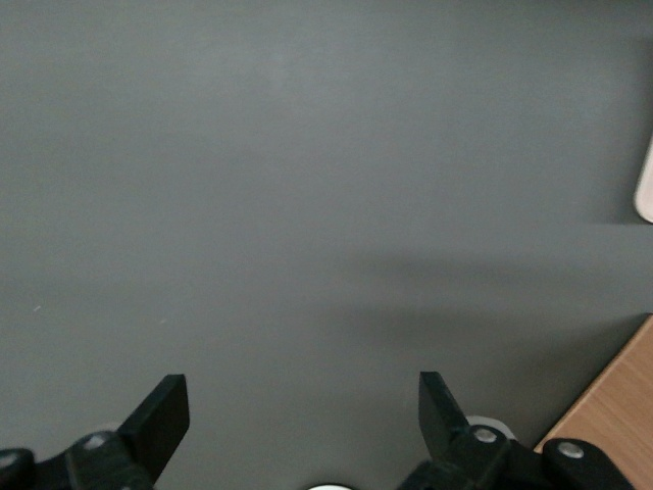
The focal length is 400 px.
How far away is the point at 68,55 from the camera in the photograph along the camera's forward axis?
0.509m

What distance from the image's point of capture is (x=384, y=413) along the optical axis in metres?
0.610

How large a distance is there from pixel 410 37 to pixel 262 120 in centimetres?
20.8

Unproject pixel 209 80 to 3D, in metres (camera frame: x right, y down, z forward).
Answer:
(-0.153, -0.218, 0.504)

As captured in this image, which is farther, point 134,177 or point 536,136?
point 134,177

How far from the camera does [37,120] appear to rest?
1.751ft

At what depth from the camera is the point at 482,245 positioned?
532 mm

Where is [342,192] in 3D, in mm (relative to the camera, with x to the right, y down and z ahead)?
(17, -77, 529)

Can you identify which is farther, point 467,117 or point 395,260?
point 395,260

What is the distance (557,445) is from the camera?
0.098 metres

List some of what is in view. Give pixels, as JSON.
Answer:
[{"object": "tray", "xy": [646, 189]}]

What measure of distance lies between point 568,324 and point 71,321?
29.04 inches

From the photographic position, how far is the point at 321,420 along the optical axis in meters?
0.622

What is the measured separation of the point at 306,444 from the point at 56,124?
1.959 feet

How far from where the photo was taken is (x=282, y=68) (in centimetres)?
49.4

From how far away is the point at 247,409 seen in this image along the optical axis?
628 mm

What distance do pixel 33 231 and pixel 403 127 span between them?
1.801ft

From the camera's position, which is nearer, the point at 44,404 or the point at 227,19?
the point at 227,19
